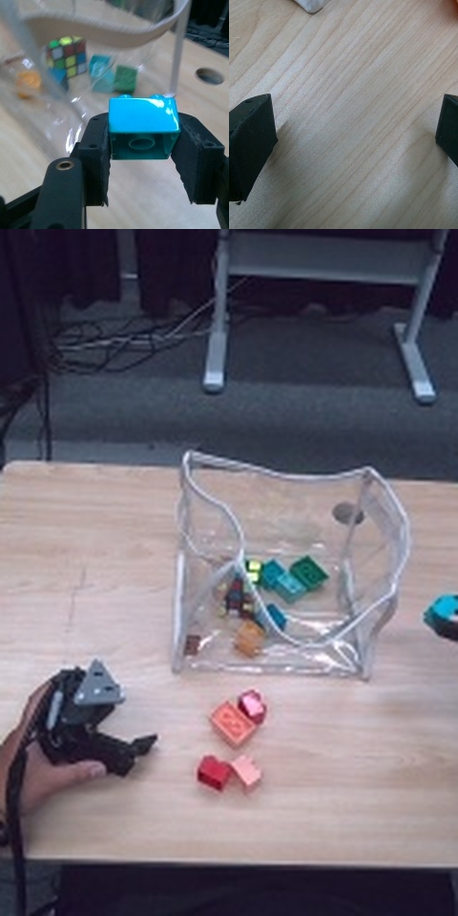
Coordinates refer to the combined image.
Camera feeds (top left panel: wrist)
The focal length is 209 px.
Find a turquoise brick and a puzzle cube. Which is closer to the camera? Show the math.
Turquoise brick: pixel (142, 125), depth ≈ 8.3 cm
Puzzle cube: pixel (67, 56), depth ≈ 29.9 cm
Depths: 8.3 < 29.9
Closer: turquoise brick
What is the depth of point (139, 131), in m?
0.082
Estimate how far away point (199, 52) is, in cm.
41.5
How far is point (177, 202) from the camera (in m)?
0.210
